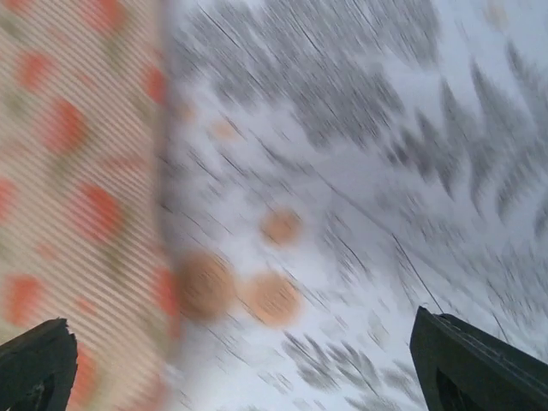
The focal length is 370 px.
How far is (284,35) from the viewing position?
226 millimetres

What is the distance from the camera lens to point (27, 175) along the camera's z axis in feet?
0.569

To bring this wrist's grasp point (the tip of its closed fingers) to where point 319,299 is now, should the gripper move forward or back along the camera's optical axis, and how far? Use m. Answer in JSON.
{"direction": "forward", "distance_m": 0.102}

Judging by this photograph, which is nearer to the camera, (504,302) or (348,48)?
(504,302)

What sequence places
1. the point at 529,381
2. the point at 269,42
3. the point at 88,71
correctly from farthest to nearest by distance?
the point at 269,42
the point at 88,71
the point at 529,381

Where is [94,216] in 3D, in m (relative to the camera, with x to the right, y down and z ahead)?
(-0.089, 0.005, 0.175)

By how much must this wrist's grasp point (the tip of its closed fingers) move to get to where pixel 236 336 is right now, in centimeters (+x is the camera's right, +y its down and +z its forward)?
(-1.4, 3.6, 10.4)

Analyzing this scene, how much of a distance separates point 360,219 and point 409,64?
0.092m

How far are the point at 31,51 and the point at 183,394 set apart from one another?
21.0 cm

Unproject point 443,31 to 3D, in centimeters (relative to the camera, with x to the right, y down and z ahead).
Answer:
(9.4, -9.7, 21.3)

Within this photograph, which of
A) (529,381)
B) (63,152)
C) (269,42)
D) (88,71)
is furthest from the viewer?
(269,42)

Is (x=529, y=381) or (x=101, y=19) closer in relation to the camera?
(x=529, y=381)

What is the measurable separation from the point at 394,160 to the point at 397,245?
46 millimetres

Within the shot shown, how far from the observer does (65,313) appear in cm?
16.0

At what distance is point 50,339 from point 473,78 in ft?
0.739

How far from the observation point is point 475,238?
19.2 centimetres

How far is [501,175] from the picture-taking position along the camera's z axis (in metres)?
0.195

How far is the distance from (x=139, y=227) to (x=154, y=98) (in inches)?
2.86

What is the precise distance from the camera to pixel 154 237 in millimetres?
185

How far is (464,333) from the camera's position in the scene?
8.5 centimetres

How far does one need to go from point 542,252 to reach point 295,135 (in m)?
0.135

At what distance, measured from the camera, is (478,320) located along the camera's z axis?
18.5 cm

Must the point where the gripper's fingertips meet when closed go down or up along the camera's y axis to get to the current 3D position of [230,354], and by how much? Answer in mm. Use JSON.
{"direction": "down", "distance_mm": 46}

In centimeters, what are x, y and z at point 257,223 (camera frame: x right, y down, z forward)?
(-1.0, 1.0, 20.8)

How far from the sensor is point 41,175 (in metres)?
0.175

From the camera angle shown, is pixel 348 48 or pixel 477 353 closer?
pixel 477 353

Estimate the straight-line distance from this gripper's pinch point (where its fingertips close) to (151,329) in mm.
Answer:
89
